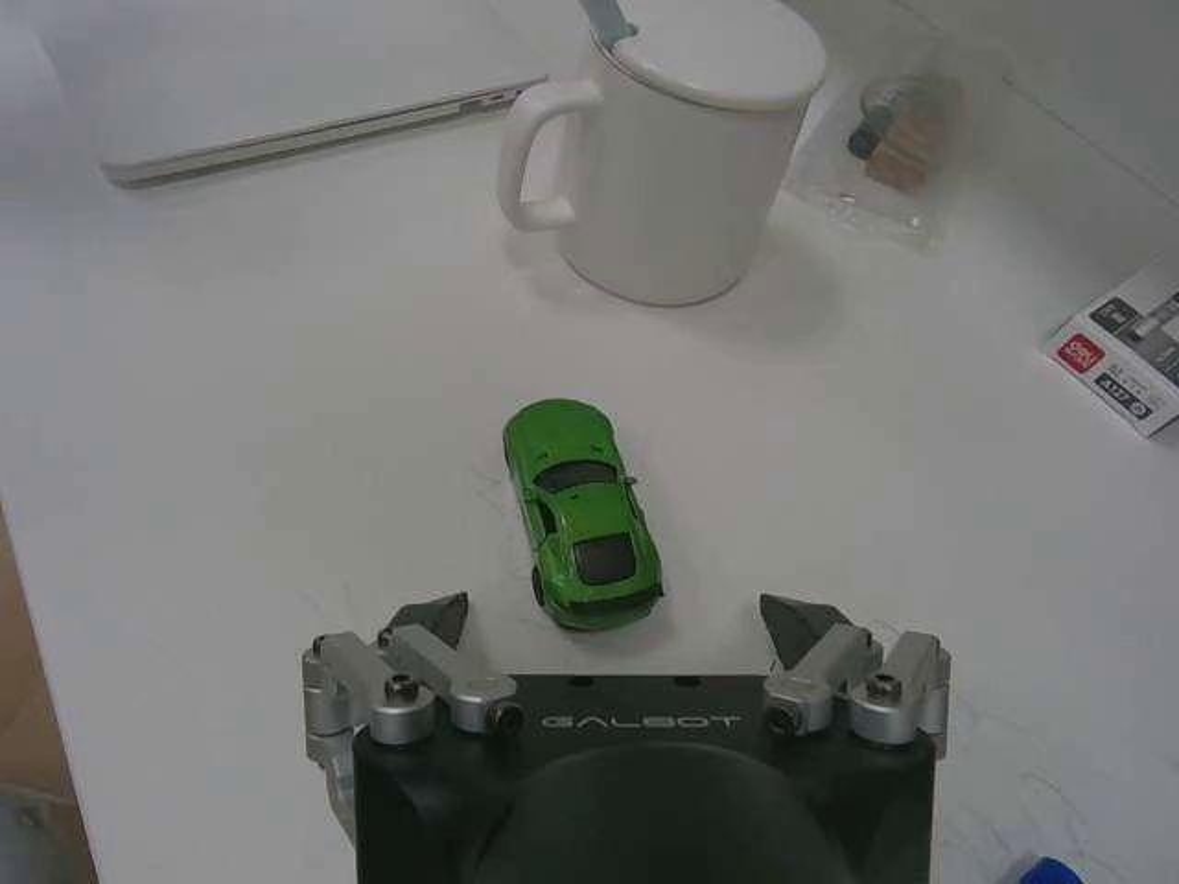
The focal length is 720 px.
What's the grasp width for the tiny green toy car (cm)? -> 3.5 cm.
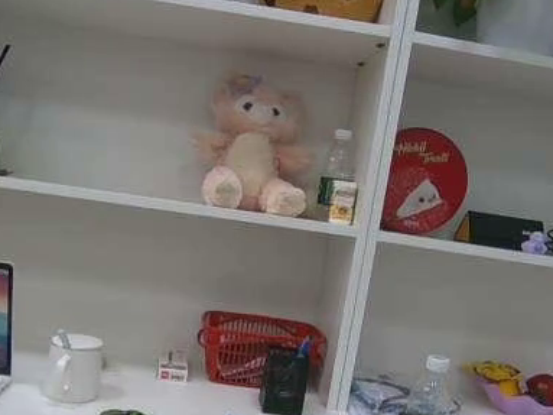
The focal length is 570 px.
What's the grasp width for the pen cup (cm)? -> 7.7 cm.
